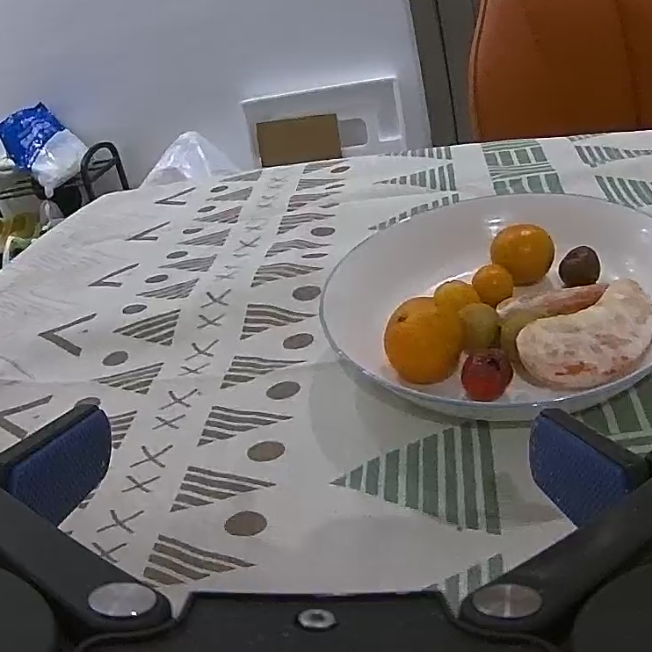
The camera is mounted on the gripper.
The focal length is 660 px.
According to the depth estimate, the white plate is 16 in from the camera.
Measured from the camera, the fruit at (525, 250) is 14 in away.
